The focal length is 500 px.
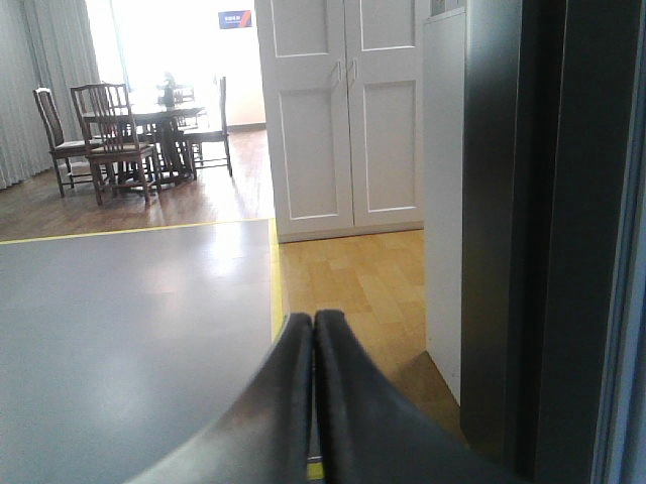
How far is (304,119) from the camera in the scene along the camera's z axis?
2652 mm

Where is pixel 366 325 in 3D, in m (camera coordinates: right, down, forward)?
(0.207, 0.395, 1.916)

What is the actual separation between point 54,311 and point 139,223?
131.4 cm

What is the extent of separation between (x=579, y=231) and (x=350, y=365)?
0.786 feet

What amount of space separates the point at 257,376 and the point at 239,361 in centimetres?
181.0

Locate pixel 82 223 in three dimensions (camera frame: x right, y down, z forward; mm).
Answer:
(-1765, -2, 3798)

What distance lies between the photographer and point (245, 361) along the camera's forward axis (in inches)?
71.42

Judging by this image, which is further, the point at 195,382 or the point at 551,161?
the point at 195,382

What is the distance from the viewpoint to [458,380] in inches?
55.91

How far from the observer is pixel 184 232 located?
327.7 cm

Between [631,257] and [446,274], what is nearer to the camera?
[631,257]

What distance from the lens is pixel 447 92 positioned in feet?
4.248

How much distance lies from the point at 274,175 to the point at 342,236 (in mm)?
525

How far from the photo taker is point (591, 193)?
27.2 cm

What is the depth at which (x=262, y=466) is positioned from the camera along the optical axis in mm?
65

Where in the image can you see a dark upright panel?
[506,202]

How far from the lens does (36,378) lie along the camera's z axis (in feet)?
6.081
